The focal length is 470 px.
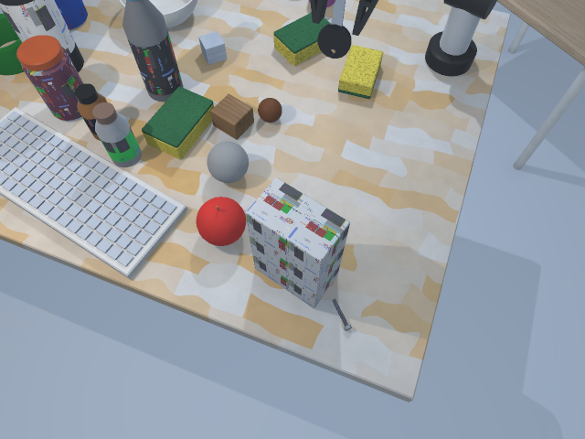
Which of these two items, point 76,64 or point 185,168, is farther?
point 76,64

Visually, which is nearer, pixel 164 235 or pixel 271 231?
pixel 271 231

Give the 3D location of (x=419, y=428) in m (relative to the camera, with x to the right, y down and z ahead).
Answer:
(0.314, 0.518, 1.163)

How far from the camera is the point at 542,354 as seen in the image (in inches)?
49.17

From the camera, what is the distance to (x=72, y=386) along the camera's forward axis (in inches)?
47.54

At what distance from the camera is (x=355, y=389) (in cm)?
120.6

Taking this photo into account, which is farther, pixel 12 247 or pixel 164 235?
pixel 12 247

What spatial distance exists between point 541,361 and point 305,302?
3.031 ft

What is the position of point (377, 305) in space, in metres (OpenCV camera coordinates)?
(0.115, 0.115, 0.633)

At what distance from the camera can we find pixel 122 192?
69.6 cm

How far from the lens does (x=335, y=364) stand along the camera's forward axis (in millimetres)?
596

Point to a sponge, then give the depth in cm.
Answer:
(178, 123), 73.2 cm

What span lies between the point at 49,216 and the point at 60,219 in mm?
18

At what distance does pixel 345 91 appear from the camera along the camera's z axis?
2.643 ft

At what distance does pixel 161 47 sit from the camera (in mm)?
709

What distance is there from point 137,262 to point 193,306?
100 millimetres

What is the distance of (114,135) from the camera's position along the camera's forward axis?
67.2 centimetres

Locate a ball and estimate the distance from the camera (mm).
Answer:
(228, 162), 674 mm

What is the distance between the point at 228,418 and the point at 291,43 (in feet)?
2.93
